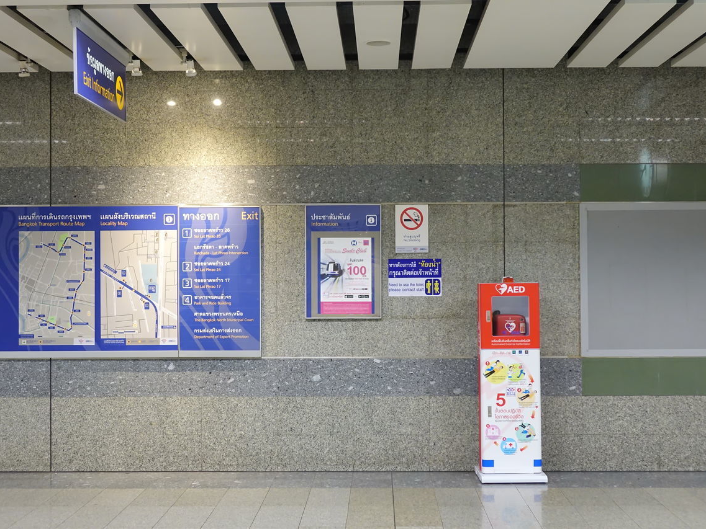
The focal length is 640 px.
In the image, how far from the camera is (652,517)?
4.26 metres

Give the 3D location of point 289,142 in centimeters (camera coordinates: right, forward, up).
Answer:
(-54, 542, 102)

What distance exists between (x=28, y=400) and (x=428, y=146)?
13.1 ft

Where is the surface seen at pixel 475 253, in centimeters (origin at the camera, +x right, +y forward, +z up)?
(103, 536, 9)

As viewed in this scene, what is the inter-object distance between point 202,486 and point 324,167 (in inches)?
107

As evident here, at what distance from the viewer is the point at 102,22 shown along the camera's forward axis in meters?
4.23

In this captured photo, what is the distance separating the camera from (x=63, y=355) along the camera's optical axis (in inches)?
213

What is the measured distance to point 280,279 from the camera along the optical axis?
5404mm

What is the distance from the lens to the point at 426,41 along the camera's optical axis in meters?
4.63

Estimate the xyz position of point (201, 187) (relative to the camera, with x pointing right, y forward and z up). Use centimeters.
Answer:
(-128, 544, 65)

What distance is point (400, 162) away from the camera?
538cm

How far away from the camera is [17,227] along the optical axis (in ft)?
18.0

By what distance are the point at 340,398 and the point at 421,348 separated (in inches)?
31.3

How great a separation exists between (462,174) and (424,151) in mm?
379

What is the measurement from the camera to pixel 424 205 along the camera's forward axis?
5356mm

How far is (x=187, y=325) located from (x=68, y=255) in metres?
1.17

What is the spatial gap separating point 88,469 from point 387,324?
2.78 meters

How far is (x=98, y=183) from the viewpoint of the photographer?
17.9ft
